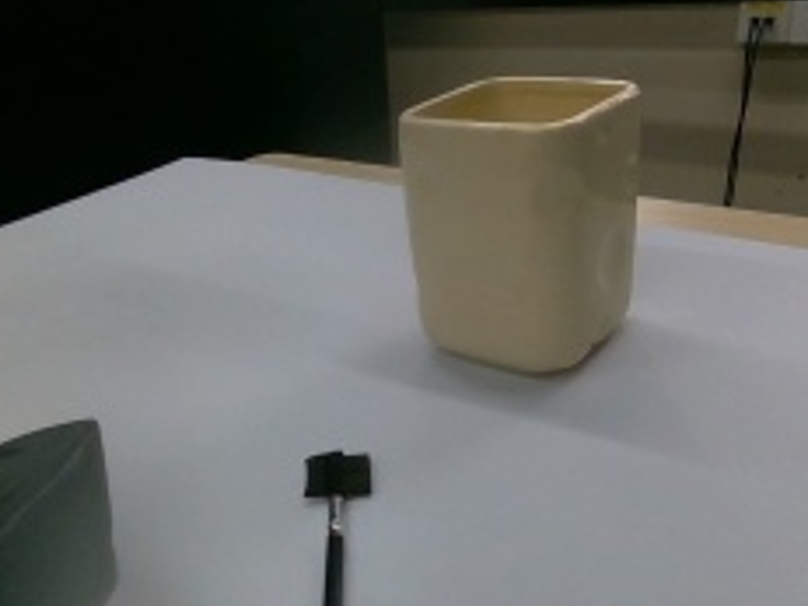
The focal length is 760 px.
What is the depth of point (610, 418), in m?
0.307
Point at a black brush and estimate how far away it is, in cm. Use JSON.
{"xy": [341, 474], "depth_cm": 29.0}
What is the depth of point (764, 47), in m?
1.334
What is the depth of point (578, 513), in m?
0.262
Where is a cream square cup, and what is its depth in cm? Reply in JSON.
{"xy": [519, 148], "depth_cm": 28.0}
